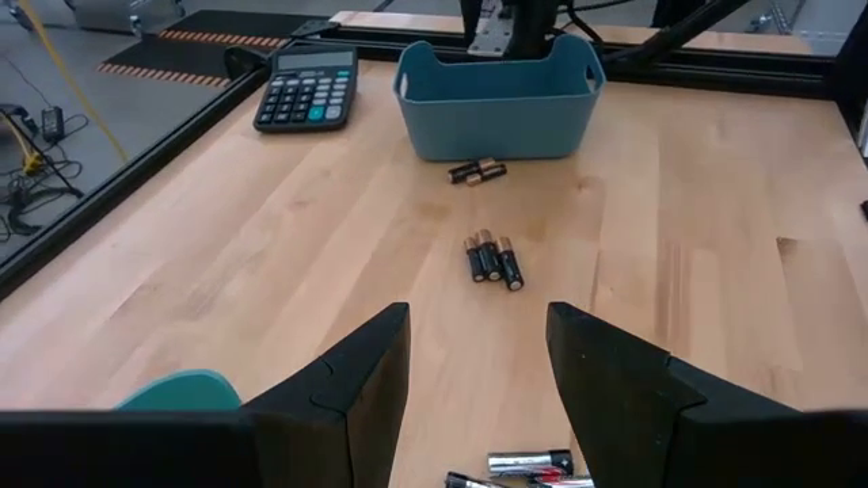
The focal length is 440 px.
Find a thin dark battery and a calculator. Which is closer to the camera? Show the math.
Thin dark battery: pixel (471, 246), depth ≈ 38.3 cm
Calculator: pixel (305, 103), depth ≈ 55.1 cm
Comparison: 38.3 < 55.1
Answer: thin dark battery
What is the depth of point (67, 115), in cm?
252.3
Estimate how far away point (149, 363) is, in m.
0.331
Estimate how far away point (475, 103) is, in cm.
41.5
